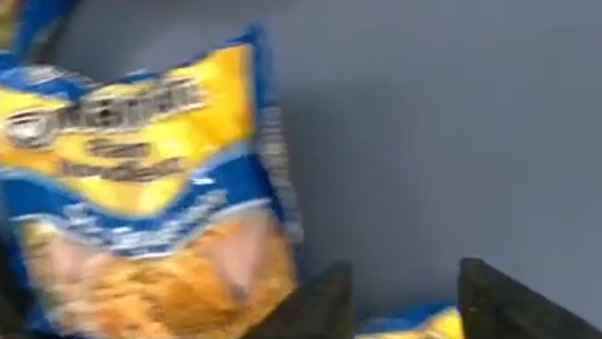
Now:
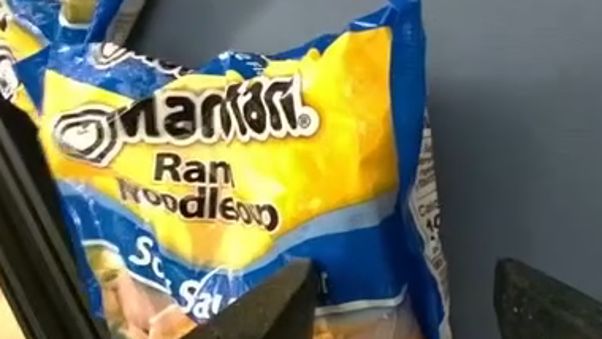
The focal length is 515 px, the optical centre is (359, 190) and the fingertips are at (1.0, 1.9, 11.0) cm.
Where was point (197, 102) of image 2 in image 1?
[119, 101]
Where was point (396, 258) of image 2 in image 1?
[260, 176]
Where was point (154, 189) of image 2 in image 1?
[89, 163]
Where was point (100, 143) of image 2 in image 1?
[41, 134]
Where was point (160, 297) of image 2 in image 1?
[89, 249]
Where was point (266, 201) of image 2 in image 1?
[175, 154]
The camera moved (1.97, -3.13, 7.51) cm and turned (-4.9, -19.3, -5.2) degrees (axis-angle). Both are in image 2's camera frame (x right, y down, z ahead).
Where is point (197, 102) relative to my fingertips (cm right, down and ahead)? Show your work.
In image 1: (119, 101)
Lens distortion: small
Corrected for the turn = (119, 101) rotated by (4.9, 19.3, 5.2) degrees = (315, 52)
Shift in x = 315 - 197 = 118 px
Pixels from centre = 315 - 359 = -44 px
Depth = (focal length · move right - pixels from centre · move ahead) / shift = (515 · 1.97 - (-44) · 7.51) / 118 = (1014.55 - (-330.44)) / 118 = 1344.99 / 118 = 11.4 cm
Right of the camera = (x - centre x) · depth / focal length = (197 - 359) · 11.4 / 515 = -3.6 cm
Down from the camera = (y - centre y) · depth / focal length = (102 - 190) · 11.4 / 515 = -1.9 cm
Offset = (right, down, depth) - fingertips = (-3.6, -1.9, 11.4) - (1.0, 1.9, 11.0) = (-4.6, -3.8, 0.4) cm
Between the fingers? no
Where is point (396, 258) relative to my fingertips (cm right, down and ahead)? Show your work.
In image 1: (260, 176)
Lens distortion: small
Corrected for the turn = (260, 176) rotated by (4.9, 19.3, 5.2) degrees = (439, 131)
Shift in y = 131 - 258 = -127 px
Pixels from centre = 131 - 190 = -59 px
Depth = (focal length · move down - pixels from centre · move ahead) / shift = (515 · (-3.13) - (-59) · 7.51) / (-127) = (-1611.95 - (-443.09)) / (-127) = -1168.86 / (-127) = 9.2 cm
Right of the camera = (x - centre x) · depth / focal length = (396 - 359) · 9.2 / 515 = 0.7 cm
Down from the camera = (y - centre y) · depth / focal length = (258 - 190) · 9.2 / 515 = 1.2 cm
Offset = (right, down, depth) - fingertips = (0.7, 1.2, 9.2) - (1.0, 1.9, 11.0) = (-0.3, -0.7, -1.8) cm
Between the fingers? maybe
